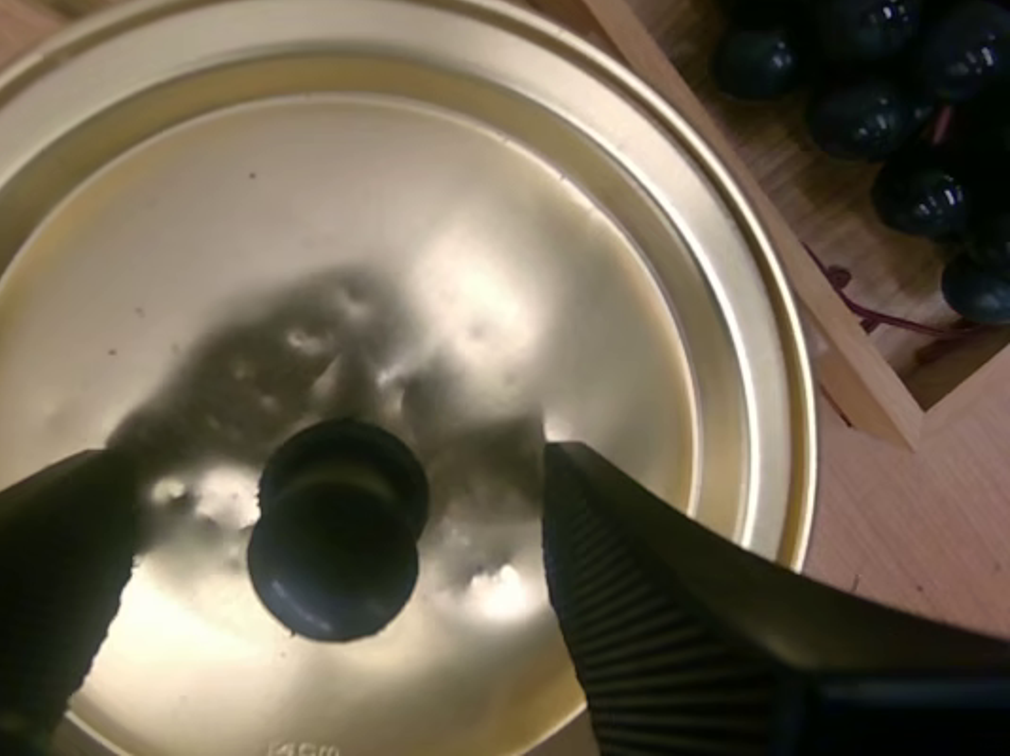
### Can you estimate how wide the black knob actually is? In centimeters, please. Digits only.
2.1

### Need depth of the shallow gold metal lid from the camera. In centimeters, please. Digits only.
12.2

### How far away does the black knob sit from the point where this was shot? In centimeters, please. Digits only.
10.0

